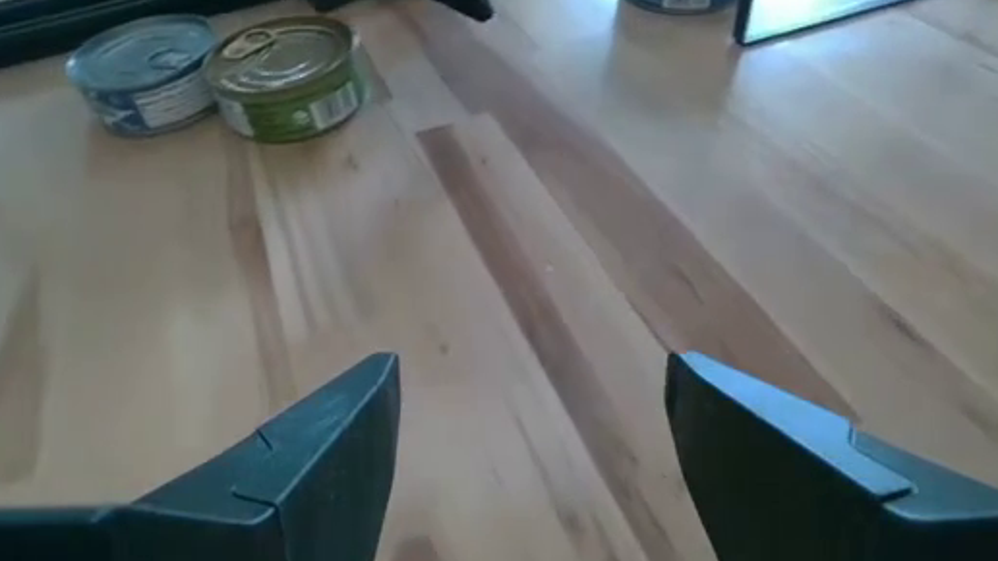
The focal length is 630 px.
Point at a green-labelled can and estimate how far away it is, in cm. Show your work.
Location: (283, 76)
Opposite edges: (215, 94), (355, 66)
Size in the image = √((355 − 215)² + (94 − 66)²) = 143 px
Real size ≈ 7.6 cm
Distance = focal length × real size ÷ size in the image = 630 × 7.6 ÷ 143 = 33.5 cm
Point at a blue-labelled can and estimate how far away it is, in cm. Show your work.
Location: (132, 72)
Opposite edges: (84, 93), (202, 63)
Size in the image = √((202 − 84)² + (93 − 63)²) = 122 px
Real size ≈ 6.6 cm
Distance = focal length × real size ÷ size in the image = 630 × 6.6 ÷ 122 = 34.1 cm
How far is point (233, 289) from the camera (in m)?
0.27
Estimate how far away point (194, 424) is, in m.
0.23
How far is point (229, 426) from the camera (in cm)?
22.6
